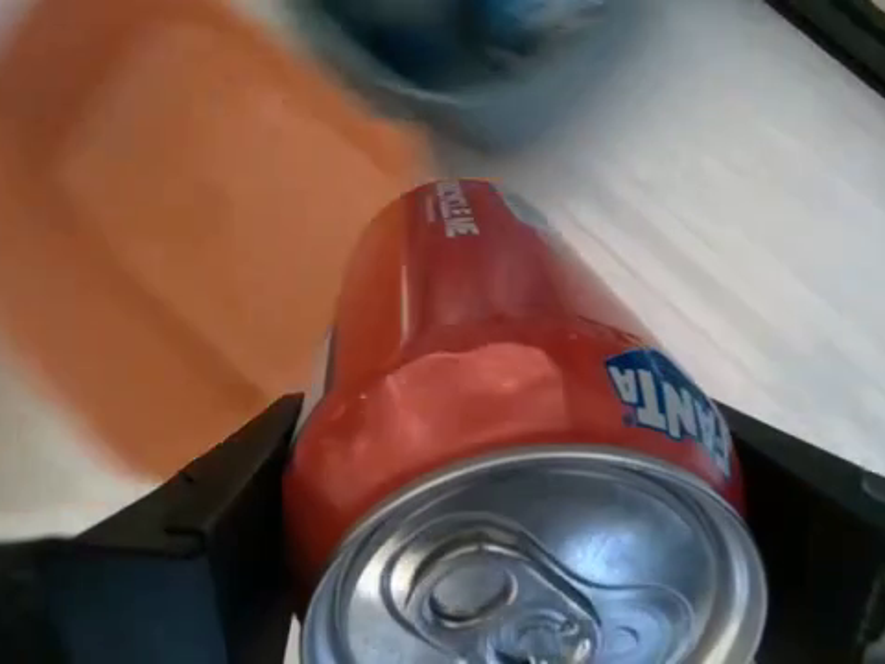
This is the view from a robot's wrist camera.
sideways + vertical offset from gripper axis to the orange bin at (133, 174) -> Translate 216 mm to the left and 18 mm up.
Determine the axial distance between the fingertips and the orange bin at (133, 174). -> 292 mm along the approach axis.
